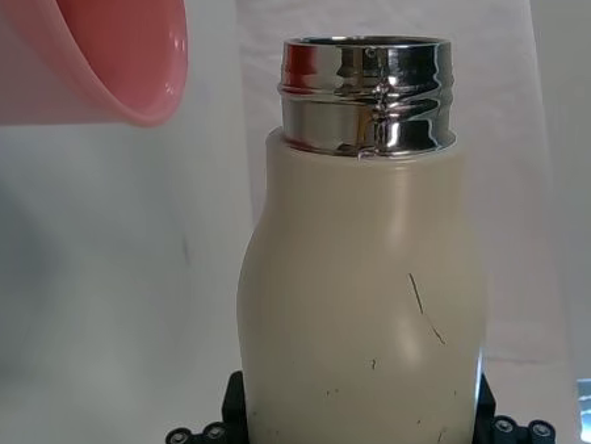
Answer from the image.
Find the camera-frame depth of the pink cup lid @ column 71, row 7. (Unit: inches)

5.8 in

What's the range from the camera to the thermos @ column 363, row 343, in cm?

11.8 cm

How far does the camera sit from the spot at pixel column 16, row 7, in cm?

9.2 cm

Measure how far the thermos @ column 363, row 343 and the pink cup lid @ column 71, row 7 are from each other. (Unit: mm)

121 mm

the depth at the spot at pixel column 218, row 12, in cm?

47.1 cm

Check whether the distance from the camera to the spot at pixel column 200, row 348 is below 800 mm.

yes

